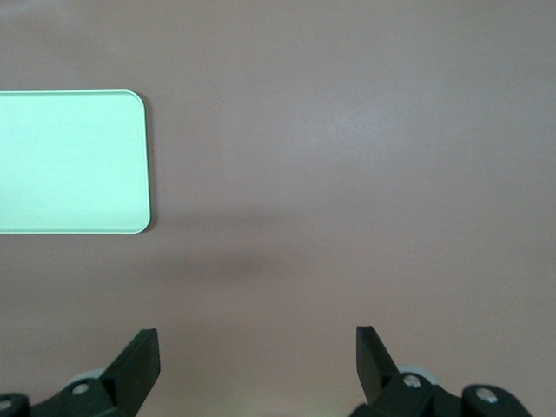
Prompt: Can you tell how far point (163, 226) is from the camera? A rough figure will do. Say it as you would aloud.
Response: Twenty-five inches.

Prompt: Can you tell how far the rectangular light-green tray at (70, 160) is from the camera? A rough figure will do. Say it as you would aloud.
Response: Twenty-five inches.

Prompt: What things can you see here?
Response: a mint-green tray-like object, black gripper fingers, a plain surface

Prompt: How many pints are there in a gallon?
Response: There are eight pints in a gallon.

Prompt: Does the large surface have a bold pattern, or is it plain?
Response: plain, with soft shadows

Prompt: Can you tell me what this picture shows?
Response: A flat mint-green object with rounded corners lies on a plain greyish-brown surface, with two black gripper fingers at the bottom edge.

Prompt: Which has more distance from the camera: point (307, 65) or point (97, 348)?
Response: Point (97, 348).

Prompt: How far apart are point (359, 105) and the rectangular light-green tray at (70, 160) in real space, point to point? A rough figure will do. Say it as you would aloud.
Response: Twenty-two inches.

